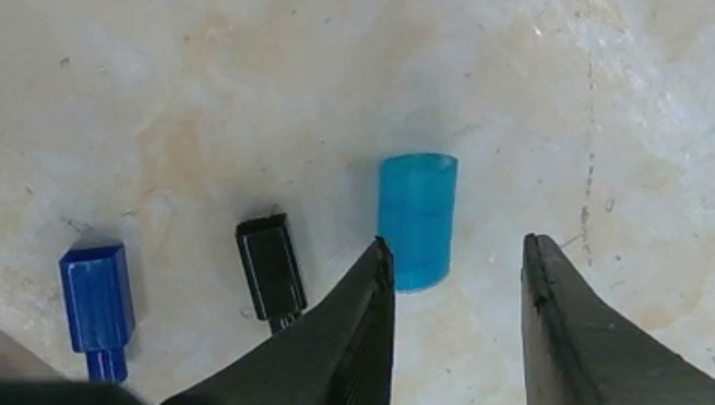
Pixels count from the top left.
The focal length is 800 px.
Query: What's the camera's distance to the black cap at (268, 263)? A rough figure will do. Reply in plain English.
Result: Depth: 0.20 m.
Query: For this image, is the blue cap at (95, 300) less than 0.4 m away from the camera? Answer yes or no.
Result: yes
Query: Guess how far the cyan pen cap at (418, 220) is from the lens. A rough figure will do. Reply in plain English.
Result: About 0.20 m from the camera.
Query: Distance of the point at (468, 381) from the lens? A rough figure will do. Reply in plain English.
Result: Looks like 0.23 m.
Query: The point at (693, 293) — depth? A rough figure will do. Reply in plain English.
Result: Estimated at 0.23 m.
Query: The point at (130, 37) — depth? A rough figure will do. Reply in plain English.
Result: Looks like 0.20 m.
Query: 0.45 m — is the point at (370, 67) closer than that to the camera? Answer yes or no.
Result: yes
